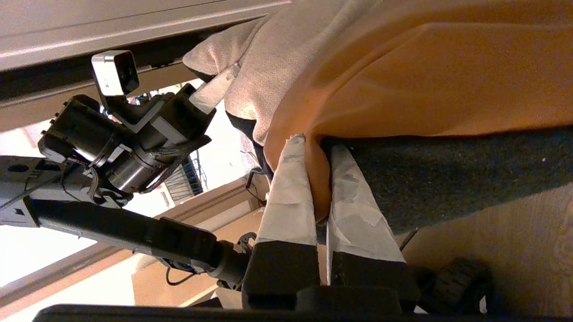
I'd like to know which is nearer the camera: point (453, 296) or point (119, 183).
point (119, 183)

What is the distance between point (258, 206) and point (119, 183), measured point to point?
1388 millimetres

how far point (219, 80) from point (234, 271)
438 millimetres

Tell me how far it is between point (88, 229) and point (109, 144).
265 millimetres

Check which of point (234, 271) and point (88, 229) is farther from the camera.
point (234, 271)

